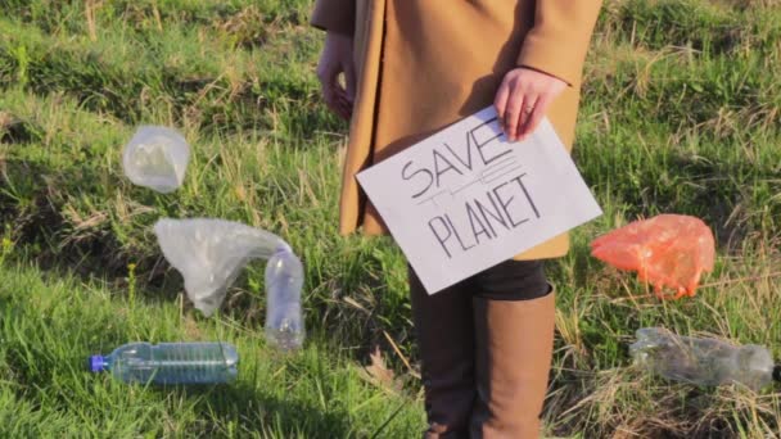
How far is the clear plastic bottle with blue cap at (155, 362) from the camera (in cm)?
328.5
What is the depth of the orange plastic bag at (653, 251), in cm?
357.4
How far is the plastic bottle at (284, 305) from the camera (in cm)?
374.9
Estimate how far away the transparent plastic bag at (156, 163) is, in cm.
451.6
